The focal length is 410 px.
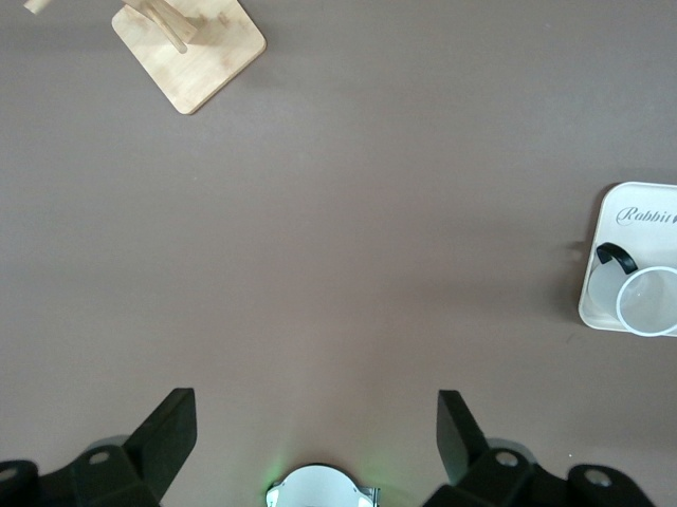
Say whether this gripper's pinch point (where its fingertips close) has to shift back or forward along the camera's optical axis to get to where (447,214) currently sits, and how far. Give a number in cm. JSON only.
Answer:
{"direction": "forward", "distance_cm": 43.8}

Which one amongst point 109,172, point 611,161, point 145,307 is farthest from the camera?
point 145,307

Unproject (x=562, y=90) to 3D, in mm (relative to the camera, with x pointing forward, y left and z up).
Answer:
(555, -301, 229)

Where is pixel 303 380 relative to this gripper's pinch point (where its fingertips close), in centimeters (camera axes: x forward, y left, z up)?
(51.4, 5.4, -14.2)

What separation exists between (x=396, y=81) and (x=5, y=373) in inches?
32.08

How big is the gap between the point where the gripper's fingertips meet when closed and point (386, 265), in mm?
471

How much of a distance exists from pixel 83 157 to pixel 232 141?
23.6cm

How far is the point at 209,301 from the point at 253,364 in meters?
0.127

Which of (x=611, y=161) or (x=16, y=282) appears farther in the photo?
(x=16, y=282)

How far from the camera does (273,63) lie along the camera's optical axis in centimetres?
57.3

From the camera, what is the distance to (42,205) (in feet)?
2.104

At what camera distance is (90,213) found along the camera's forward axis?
63.9cm

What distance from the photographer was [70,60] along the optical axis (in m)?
0.590

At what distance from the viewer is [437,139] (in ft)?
1.905

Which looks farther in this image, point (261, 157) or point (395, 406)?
point (395, 406)

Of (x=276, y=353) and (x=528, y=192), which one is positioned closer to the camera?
(x=528, y=192)

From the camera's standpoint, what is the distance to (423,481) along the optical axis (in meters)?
0.707

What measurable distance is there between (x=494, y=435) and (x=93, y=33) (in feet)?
2.862

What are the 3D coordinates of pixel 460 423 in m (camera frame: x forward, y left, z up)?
(0.125, -0.036, -0.051)

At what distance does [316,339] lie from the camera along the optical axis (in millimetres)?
660

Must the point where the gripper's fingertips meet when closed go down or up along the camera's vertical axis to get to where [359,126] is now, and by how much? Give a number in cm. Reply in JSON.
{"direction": "up", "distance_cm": 25.0}

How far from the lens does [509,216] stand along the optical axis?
59.7 centimetres

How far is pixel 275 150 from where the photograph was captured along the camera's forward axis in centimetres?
59.9

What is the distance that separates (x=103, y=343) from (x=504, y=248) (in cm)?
66.9

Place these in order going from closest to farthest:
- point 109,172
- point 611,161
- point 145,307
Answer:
1. point 611,161
2. point 109,172
3. point 145,307

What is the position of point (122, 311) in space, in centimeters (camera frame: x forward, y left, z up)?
(67.2, 36.3, -8.8)

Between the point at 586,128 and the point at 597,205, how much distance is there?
0.110m
